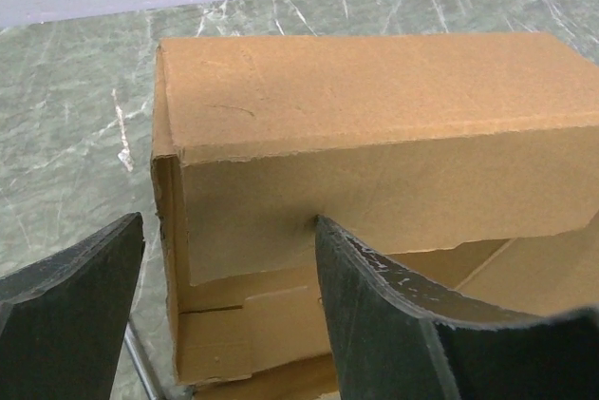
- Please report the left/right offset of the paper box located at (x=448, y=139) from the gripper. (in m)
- About 0.072 m to the right, I think.
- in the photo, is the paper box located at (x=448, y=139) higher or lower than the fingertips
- The paper box located at (x=448, y=139) is higher in the photo.
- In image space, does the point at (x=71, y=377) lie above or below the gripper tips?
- In the camera image, the point at (x=71, y=377) is below the gripper tips.
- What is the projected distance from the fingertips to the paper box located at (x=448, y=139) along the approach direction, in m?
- 0.013 m.
